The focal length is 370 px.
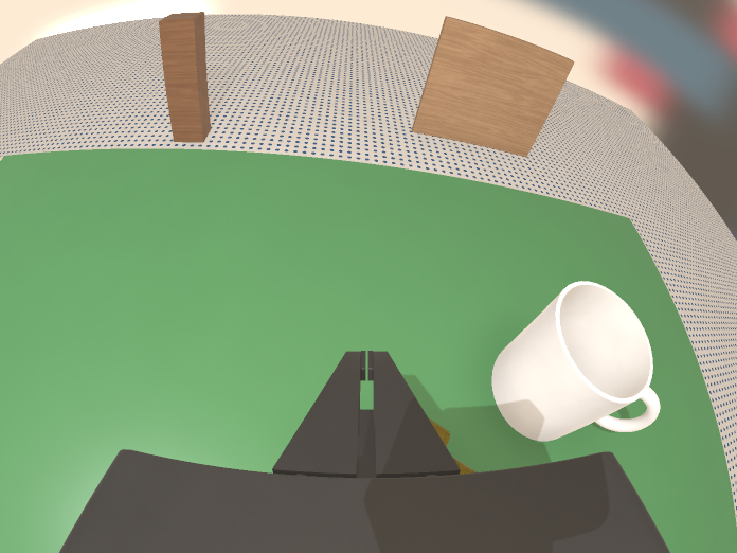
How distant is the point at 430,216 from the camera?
13.47 inches

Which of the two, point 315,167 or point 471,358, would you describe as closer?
point 471,358

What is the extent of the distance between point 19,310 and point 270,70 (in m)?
2.697

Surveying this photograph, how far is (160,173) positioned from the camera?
12.43 inches

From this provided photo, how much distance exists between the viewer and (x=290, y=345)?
0.238 metres

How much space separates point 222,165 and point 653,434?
488 millimetres

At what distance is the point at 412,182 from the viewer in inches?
14.55

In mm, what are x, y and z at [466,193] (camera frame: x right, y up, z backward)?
(106, 90, -377)

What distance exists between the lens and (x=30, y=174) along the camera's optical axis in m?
0.285

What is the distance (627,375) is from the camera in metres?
0.200

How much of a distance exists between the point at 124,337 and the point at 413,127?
2110 millimetres

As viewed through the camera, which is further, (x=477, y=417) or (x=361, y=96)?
(x=361, y=96)

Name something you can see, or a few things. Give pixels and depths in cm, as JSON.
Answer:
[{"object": "mug", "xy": [554, 382], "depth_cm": 18.4}]

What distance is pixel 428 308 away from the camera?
0.910 feet

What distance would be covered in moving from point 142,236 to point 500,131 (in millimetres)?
2238

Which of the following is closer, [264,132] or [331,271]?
[331,271]

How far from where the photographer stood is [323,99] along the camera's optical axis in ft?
7.102

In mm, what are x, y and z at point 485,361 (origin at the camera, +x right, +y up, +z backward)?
(87, -63, -258)
